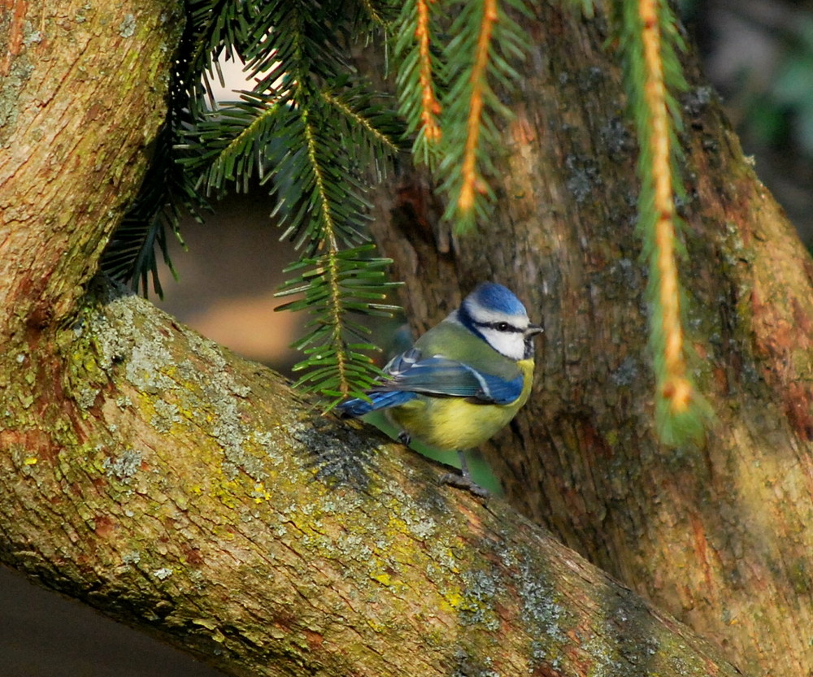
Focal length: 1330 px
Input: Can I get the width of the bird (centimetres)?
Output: roughly 5.9 cm
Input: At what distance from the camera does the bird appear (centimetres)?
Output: roughly 65.2 cm
